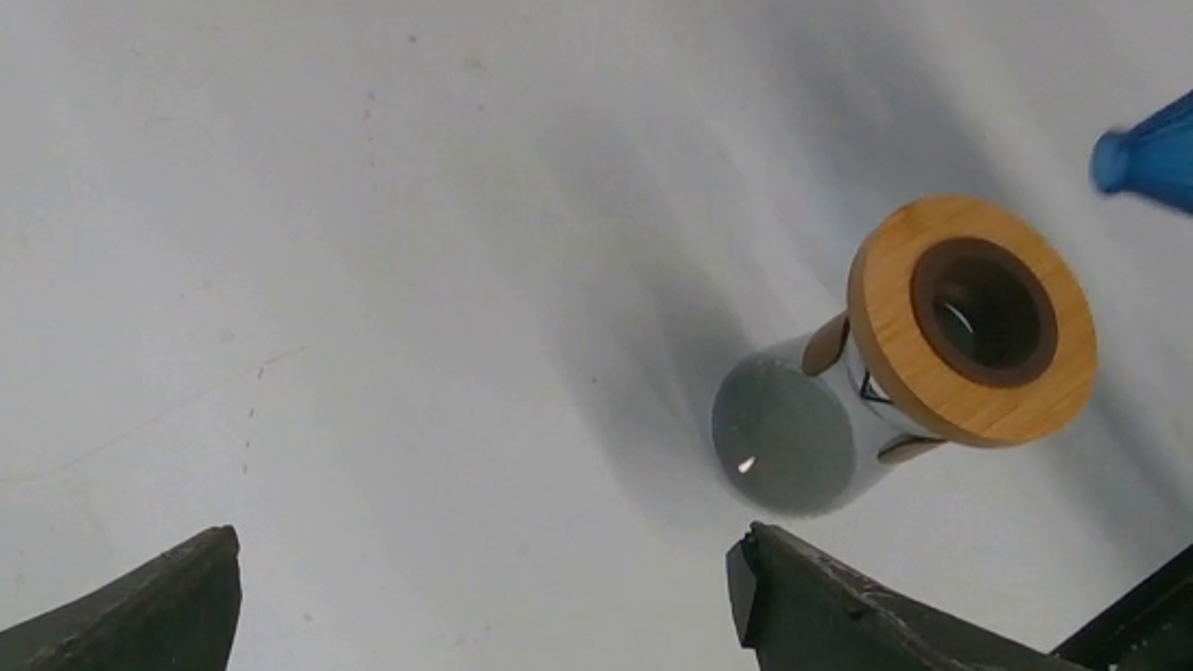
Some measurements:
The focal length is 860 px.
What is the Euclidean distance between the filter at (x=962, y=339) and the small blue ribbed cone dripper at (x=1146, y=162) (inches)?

5.8 in

